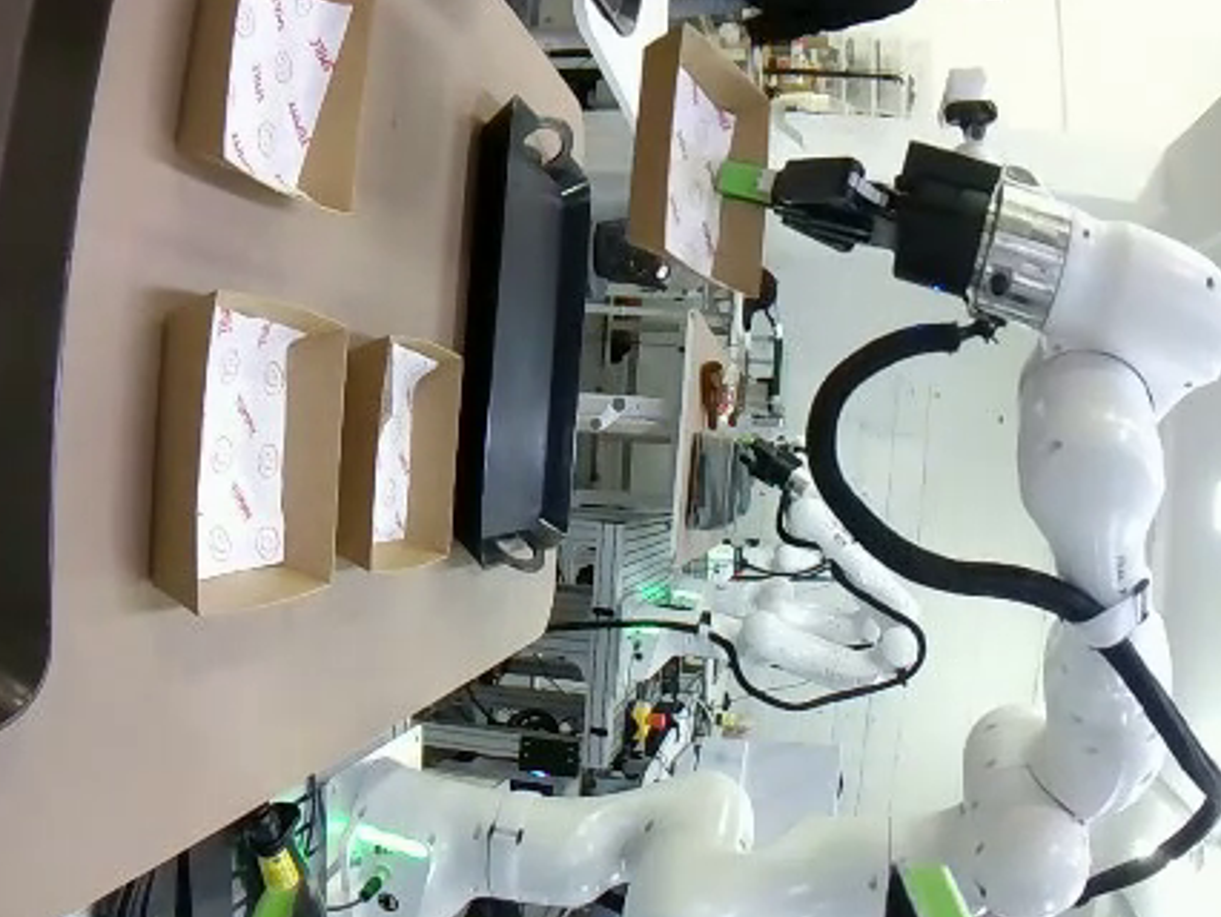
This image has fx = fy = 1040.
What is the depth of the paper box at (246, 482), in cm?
52.7
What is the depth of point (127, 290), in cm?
40.2
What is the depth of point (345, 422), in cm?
60.9
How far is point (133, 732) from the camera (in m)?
0.432
